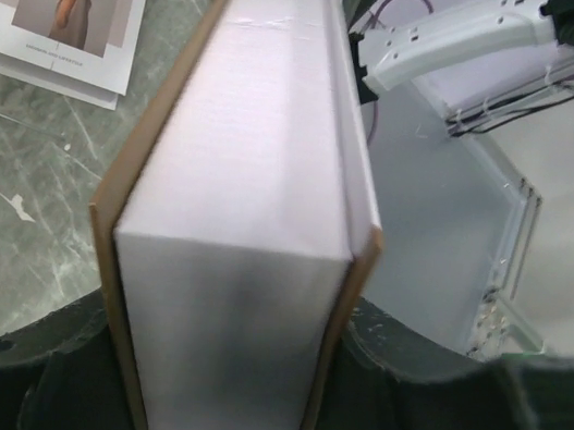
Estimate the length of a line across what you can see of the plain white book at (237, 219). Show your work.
Actual span ~ 4.2 cm
Endpoints: (117, 228), (347, 211)
Apparent span = sqrt((347 - 117)**2 + (228 - 211)**2) = 231 px
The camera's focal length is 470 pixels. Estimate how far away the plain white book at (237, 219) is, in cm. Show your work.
Depth = focal length * actual span / apparent span = 470 * 4.2 / 231 = 8.5 cm
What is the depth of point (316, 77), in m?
0.129
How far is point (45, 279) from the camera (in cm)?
47.0
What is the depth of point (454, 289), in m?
0.792
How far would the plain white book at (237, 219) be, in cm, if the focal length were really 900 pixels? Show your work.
Depth = focal length * actual span / apparent span = 900 * 4.2 / 231 = 16.4 cm
